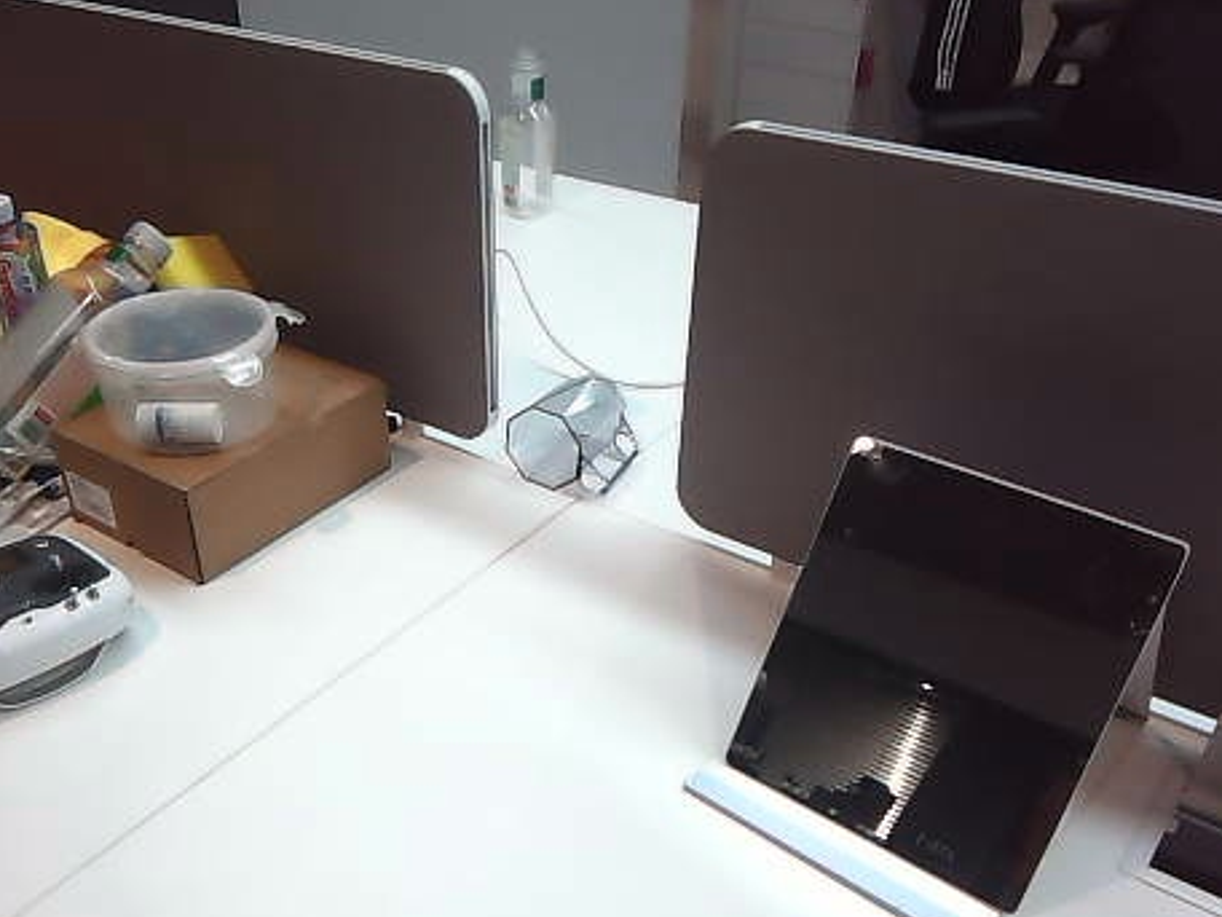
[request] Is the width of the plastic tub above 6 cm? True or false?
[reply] true
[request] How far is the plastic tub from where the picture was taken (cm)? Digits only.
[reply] 100.2
